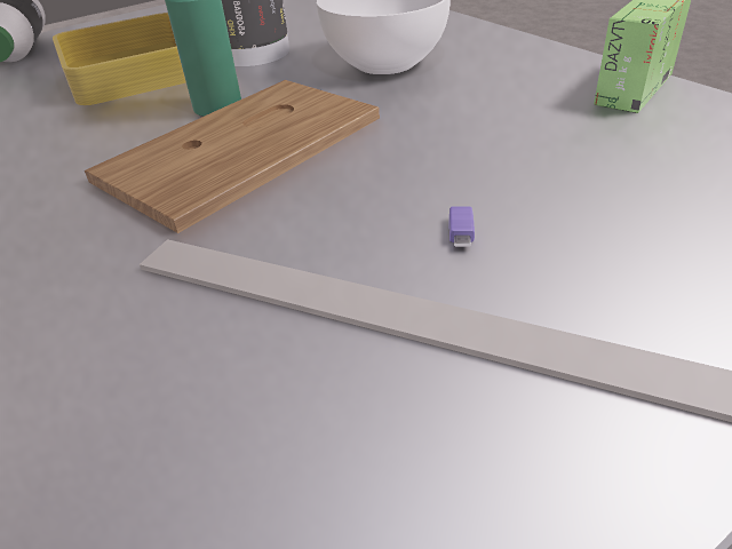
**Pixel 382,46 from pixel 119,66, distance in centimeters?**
20.9

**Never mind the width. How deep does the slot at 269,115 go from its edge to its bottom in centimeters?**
0.3

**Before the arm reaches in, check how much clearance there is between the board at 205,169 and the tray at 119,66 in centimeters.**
8.3

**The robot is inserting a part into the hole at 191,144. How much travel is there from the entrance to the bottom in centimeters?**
0.4

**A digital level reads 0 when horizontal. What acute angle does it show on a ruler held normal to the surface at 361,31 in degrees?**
6

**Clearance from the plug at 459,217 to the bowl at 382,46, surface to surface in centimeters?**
19.0

